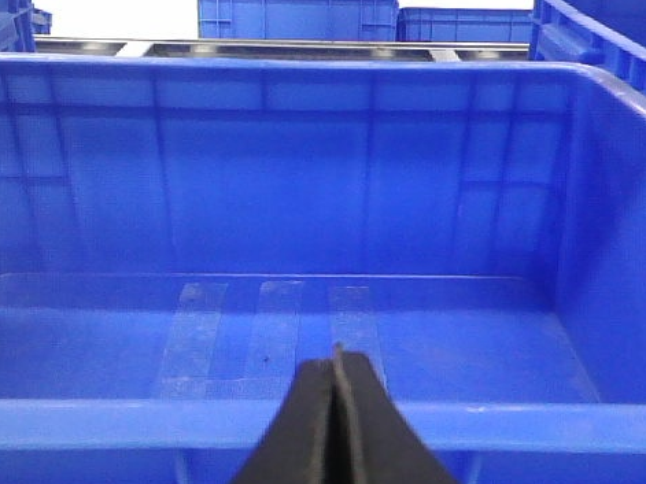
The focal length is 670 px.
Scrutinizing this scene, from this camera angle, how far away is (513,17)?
4.425 ft

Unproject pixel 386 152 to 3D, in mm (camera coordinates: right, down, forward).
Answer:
(41, -58, 434)

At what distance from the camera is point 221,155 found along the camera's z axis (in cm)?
43.6

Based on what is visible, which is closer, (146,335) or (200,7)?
(146,335)

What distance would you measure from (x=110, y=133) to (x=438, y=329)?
0.800 ft

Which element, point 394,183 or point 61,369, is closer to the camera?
point 61,369

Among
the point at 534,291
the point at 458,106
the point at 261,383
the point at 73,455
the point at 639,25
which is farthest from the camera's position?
the point at 639,25

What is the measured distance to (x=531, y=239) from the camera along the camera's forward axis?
0.462 meters

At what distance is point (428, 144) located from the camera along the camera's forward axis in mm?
431

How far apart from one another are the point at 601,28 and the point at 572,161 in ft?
0.521

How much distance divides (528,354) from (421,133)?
15.1cm

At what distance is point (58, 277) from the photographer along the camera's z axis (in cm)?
47.8

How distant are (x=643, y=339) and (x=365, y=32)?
0.951m

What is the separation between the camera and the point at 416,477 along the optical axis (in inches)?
3.05

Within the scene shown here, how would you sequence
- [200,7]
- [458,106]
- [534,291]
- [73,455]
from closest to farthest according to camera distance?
[73,455]
[458,106]
[534,291]
[200,7]

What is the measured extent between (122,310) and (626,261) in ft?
1.013

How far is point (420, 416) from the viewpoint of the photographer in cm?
17.6

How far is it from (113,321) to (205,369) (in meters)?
0.081

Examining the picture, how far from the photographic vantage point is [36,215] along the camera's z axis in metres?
0.459

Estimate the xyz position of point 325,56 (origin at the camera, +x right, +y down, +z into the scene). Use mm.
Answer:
(4, -265, 956)

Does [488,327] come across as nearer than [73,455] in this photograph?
No

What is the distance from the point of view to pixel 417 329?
1.408 feet

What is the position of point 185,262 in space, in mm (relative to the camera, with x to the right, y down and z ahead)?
(-97, 14, 476)
